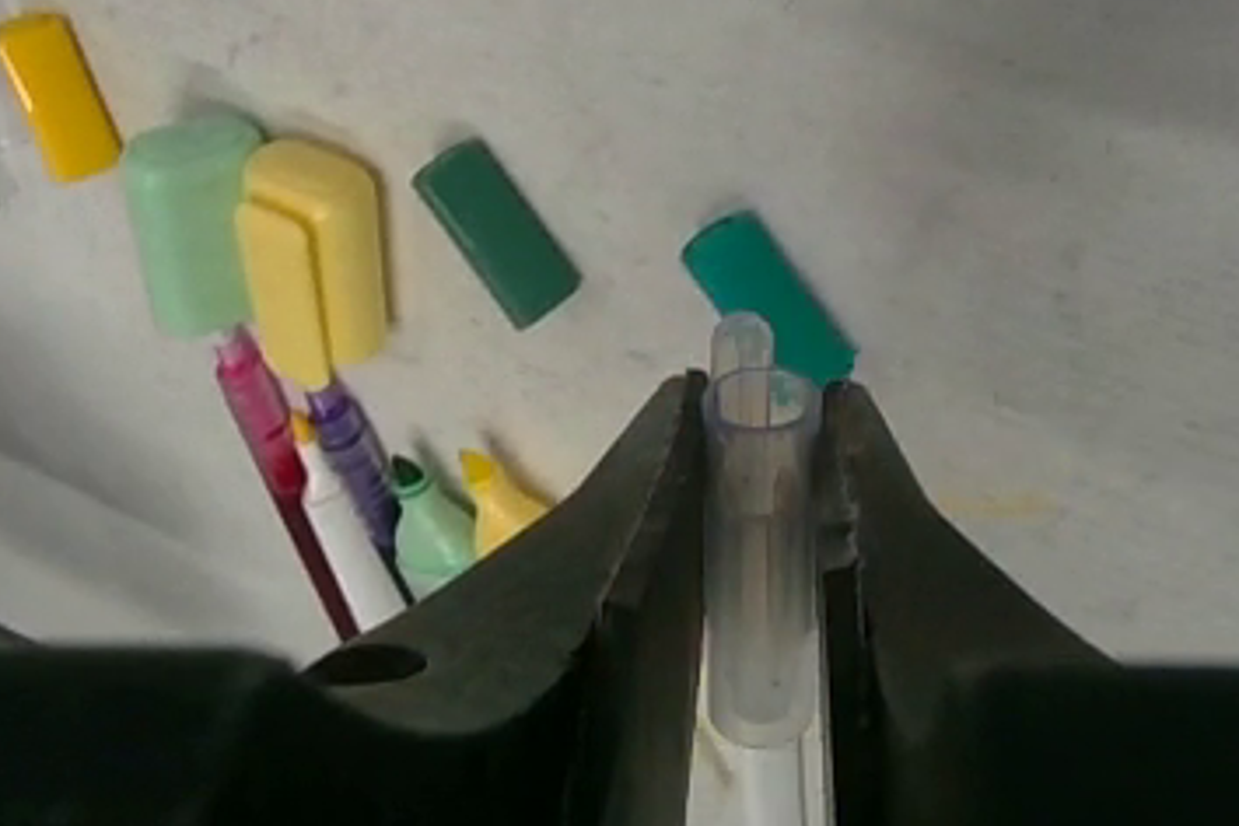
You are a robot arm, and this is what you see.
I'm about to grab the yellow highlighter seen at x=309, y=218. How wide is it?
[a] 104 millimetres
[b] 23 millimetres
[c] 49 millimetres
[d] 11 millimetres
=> [b] 23 millimetres
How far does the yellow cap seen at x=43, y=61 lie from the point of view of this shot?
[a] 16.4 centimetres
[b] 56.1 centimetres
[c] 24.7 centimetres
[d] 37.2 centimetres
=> [c] 24.7 centimetres
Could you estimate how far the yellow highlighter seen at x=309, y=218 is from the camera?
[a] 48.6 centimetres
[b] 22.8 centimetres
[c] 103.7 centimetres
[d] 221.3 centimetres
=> [b] 22.8 centimetres
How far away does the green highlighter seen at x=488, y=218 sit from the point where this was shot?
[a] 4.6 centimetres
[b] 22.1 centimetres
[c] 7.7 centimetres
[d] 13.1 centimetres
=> [b] 22.1 centimetres
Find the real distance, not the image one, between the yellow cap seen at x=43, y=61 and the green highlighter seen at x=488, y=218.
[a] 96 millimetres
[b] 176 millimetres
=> [a] 96 millimetres
